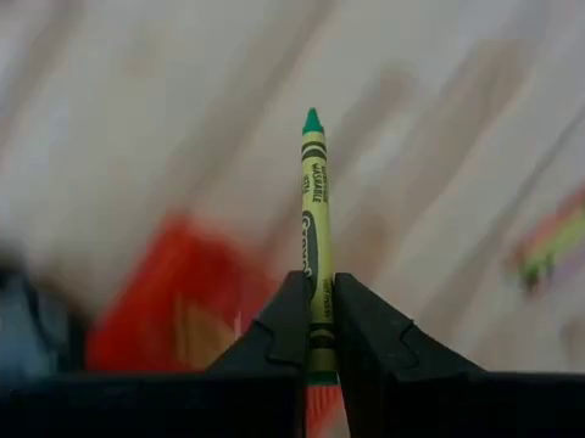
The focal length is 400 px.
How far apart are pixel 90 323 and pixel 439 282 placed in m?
0.268

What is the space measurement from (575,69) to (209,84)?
0.252m

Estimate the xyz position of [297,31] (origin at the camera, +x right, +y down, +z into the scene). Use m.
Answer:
(0.004, -0.130, 0.272)

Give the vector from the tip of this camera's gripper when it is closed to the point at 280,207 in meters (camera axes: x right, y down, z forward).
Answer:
(-0.017, -0.028, 0.179)

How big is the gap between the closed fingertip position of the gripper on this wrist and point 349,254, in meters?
0.184

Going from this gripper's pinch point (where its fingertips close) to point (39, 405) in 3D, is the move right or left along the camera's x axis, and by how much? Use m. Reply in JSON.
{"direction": "left", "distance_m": 0.031}

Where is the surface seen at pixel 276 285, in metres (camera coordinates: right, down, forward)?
(-0.012, 0.049, 0.291)

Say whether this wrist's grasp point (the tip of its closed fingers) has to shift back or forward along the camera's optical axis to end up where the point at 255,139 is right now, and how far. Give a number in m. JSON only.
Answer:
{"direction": "forward", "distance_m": 0.173}

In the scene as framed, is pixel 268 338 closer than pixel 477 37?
Yes

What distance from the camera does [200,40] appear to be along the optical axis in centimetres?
27.5

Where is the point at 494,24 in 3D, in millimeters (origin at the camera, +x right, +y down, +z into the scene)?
(136, -131, 267)

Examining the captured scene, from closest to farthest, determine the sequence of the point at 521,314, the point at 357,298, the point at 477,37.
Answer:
the point at 357,298 < the point at 477,37 < the point at 521,314

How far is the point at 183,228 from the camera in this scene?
11.48 inches

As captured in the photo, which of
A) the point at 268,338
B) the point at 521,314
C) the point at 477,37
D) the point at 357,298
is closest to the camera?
the point at 268,338

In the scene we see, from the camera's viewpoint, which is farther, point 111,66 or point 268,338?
point 111,66

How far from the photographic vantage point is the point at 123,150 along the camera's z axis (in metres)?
0.287

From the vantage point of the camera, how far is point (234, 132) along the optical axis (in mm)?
282

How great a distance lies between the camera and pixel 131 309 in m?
0.277

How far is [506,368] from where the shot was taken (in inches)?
11.70

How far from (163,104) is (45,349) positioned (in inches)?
7.64

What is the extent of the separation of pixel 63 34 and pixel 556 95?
1.139 ft

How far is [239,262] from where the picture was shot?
11.44 inches

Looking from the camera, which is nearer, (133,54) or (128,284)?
(133,54)

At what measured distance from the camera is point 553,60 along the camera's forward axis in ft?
0.881

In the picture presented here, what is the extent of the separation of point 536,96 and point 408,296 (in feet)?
0.541

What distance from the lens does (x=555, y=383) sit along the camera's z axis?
0.035 meters

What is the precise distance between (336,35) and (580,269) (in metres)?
0.241
